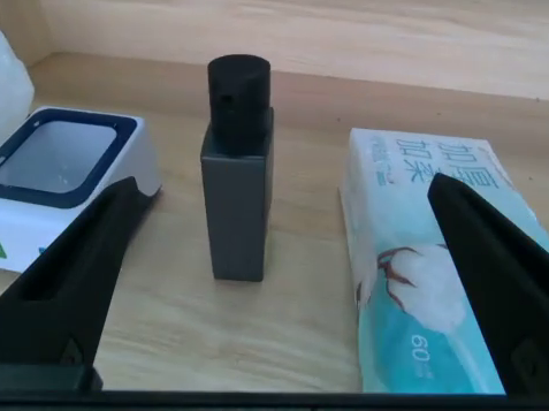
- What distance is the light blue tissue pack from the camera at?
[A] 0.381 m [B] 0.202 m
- [B] 0.202 m
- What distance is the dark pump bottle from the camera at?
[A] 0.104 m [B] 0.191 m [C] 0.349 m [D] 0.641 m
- [B] 0.191 m
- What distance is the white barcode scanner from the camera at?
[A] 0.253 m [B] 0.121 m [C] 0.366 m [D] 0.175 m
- [A] 0.253 m
